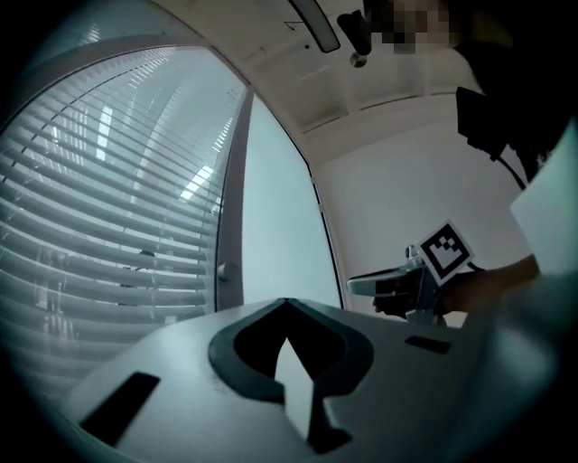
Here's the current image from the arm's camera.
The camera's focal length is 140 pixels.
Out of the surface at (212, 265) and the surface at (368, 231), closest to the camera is the surface at (212, 265).
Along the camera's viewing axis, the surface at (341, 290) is 93.2 centimeters out.
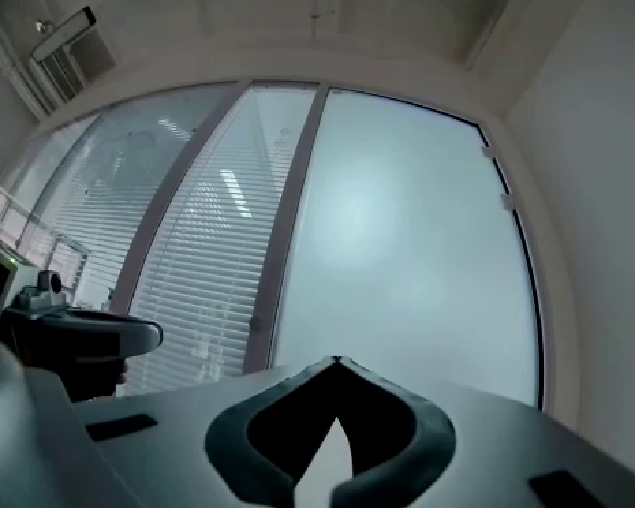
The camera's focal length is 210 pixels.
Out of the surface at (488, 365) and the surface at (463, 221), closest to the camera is the surface at (488, 365).
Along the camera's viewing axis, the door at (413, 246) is 59.5 centimeters out.
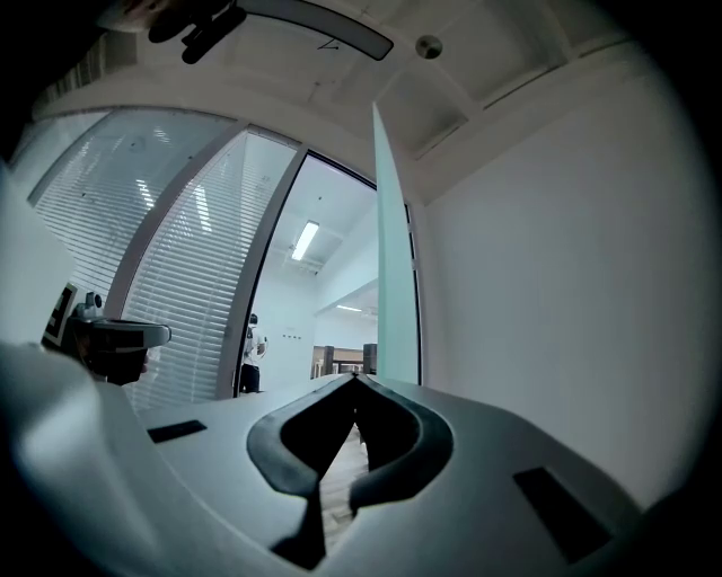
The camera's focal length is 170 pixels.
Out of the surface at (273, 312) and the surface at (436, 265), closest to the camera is the surface at (436, 265).
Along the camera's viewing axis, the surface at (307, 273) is 426.5 centimeters out.
